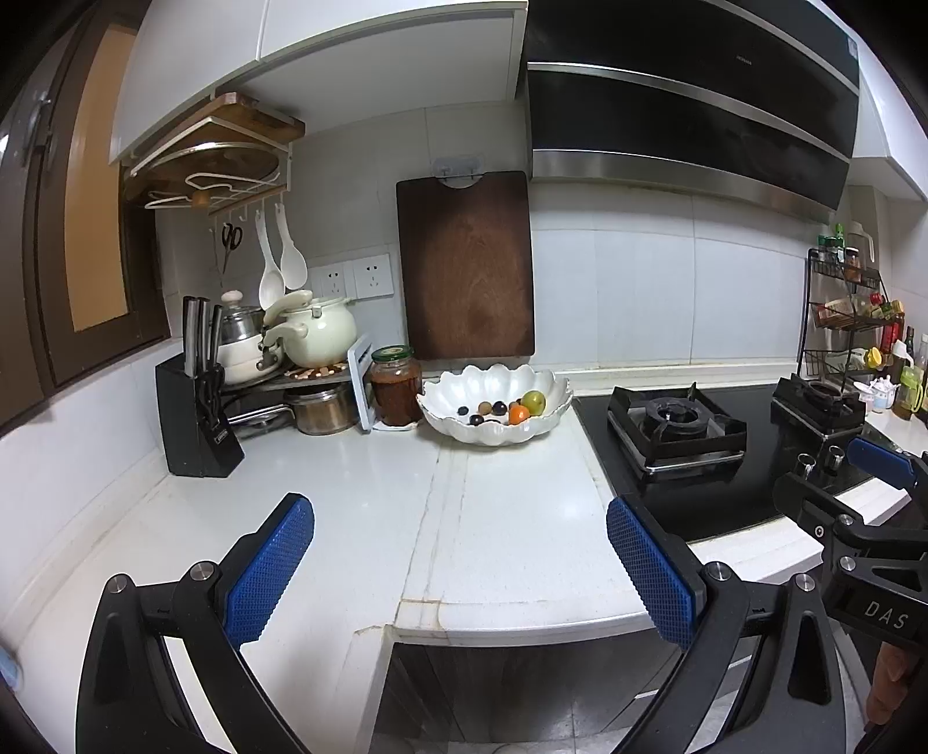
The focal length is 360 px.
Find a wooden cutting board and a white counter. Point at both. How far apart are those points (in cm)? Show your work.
Wooden cutting board: pixel (466, 267), depth ≈ 69.4 cm
White counter: pixel (358, 521), depth ≈ 44.5 cm
Offset across the image ≈ 45.3 cm
Depth offset = 69.4 − 44.5 = 24.9 cm
Total distance = √(offset across the image² + depth offset²) = √(45.3² + 24.9²) = 51.7 cm
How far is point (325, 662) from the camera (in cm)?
24.4
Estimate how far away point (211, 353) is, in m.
0.522
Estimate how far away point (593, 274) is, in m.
0.702
